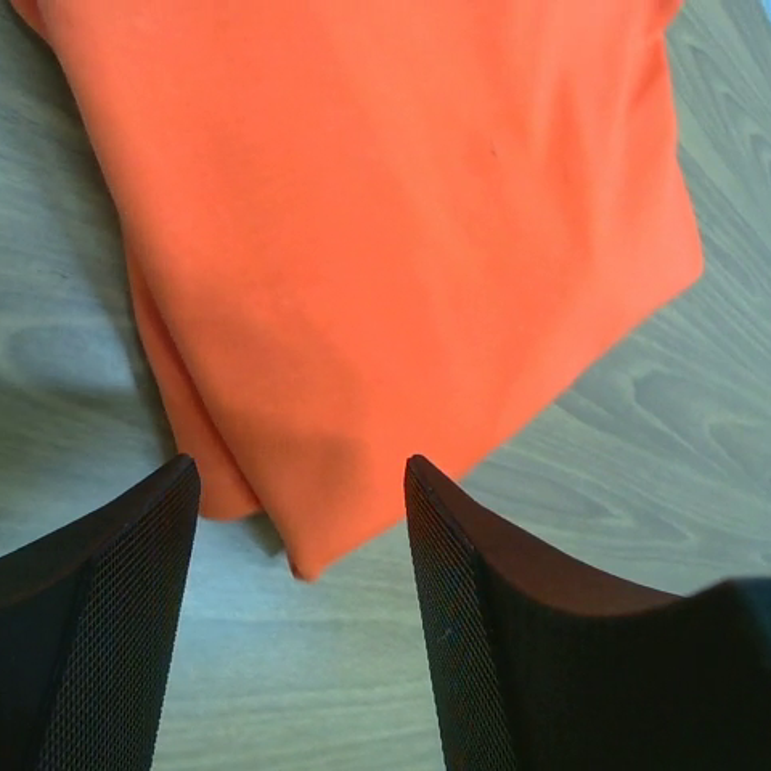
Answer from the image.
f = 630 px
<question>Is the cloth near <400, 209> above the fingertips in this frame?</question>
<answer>Yes.</answer>
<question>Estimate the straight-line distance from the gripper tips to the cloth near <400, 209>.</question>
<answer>~8.1cm.</answer>
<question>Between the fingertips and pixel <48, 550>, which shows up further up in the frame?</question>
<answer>The fingertips.</answer>
